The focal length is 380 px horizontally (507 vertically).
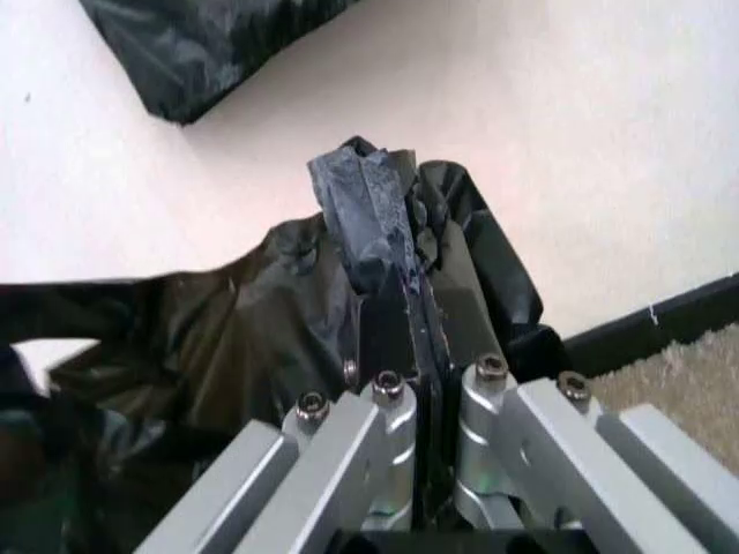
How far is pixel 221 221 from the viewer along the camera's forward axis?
0.408m

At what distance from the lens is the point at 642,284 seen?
0.403 meters

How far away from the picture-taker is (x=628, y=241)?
0.382m

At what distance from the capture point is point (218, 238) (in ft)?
1.368

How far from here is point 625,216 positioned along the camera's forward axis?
0.370 metres

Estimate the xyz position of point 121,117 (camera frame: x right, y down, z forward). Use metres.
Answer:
(-0.240, -0.120, 0.364)

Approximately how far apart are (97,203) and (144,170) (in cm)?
7.2

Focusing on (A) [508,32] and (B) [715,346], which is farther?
(B) [715,346]

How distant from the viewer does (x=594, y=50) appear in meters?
0.308

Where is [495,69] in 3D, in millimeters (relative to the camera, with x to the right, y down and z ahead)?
(112, -137, 323)

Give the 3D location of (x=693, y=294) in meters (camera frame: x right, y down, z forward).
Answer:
(0.354, 0.012, 0.401)

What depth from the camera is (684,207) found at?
360mm

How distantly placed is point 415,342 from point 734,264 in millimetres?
463

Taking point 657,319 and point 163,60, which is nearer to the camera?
point 163,60

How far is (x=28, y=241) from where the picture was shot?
17.23 inches

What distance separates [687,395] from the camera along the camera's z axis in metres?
0.391

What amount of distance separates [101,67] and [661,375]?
2.050 feet

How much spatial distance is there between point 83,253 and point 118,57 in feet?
0.684

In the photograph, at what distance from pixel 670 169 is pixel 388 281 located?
0.362 m
